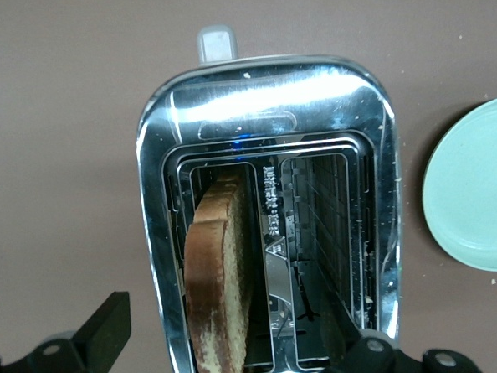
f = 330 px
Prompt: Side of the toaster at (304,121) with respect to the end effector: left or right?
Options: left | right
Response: right

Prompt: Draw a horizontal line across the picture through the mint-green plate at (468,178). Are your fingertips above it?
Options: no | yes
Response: no

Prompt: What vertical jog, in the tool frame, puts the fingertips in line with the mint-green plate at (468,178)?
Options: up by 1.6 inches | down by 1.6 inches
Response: up by 1.6 inches

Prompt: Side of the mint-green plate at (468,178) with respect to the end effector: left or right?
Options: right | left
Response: right

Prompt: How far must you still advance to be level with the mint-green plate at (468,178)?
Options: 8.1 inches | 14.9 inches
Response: 8.1 inches

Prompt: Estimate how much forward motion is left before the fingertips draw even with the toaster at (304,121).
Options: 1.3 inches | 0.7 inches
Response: 0.7 inches

